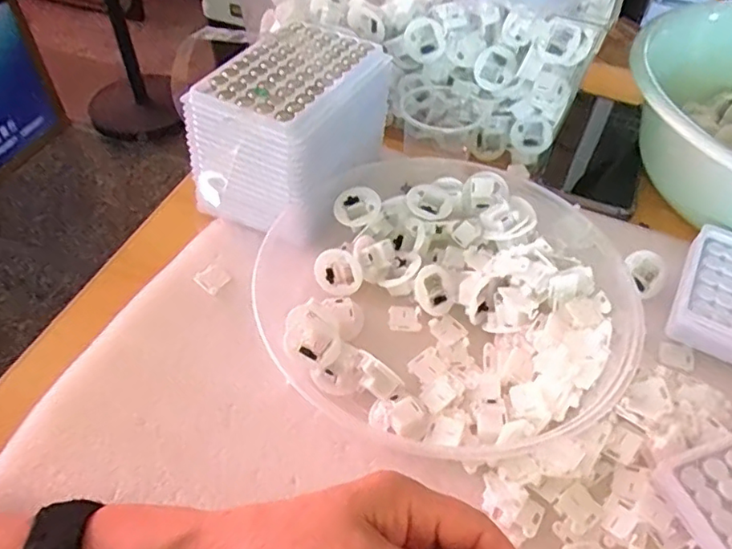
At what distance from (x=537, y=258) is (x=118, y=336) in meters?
0.268

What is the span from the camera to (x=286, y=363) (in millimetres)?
333

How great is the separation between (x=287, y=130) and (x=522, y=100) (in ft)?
0.651

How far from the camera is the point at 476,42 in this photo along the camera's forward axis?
1.423ft

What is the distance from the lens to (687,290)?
372 millimetres

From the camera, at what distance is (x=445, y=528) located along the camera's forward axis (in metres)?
0.243

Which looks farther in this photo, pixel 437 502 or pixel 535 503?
pixel 535 503

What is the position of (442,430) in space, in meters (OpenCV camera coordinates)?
(0.042, 0.086, 0.313)

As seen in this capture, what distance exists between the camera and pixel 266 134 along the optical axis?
36.6 cm

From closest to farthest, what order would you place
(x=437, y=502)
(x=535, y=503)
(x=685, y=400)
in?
(x=437, y=502)
(x=535, y=503)
(x=685, y=400)

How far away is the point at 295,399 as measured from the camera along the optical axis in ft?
1.116

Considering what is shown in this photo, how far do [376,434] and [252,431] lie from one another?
70mm

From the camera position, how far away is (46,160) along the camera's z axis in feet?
4.700

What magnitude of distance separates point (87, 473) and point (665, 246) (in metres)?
0.417

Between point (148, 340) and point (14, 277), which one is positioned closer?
point (148, 340)

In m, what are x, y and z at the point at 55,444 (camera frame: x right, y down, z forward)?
(-0.169, 0.093, 0.312)

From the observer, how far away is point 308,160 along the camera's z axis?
373mm

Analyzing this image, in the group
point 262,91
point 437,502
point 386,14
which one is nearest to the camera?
point 437,502

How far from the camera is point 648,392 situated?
33.5cm

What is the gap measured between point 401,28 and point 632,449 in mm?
339

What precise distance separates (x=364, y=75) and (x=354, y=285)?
15.2 centimetres

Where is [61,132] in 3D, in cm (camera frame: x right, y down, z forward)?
(-77.4, -36.0, 145.5)
